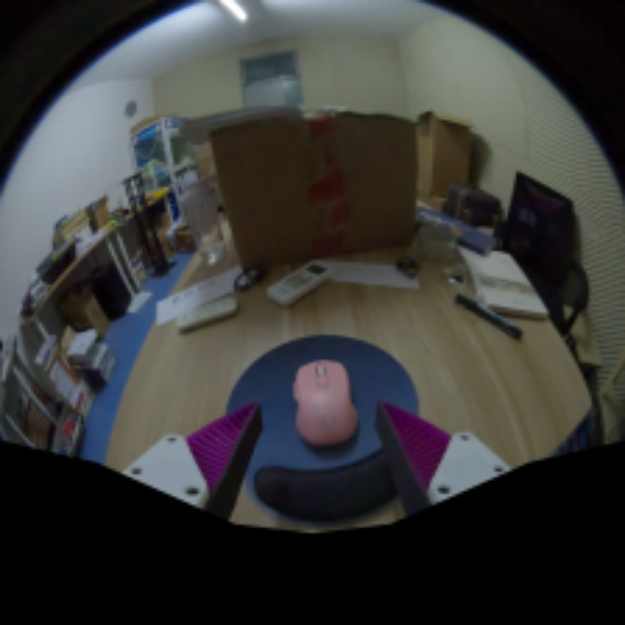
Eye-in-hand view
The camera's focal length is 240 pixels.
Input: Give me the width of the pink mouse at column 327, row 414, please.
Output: Around 5.1 cm.
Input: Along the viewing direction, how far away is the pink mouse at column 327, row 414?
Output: Around 22.3 cm.
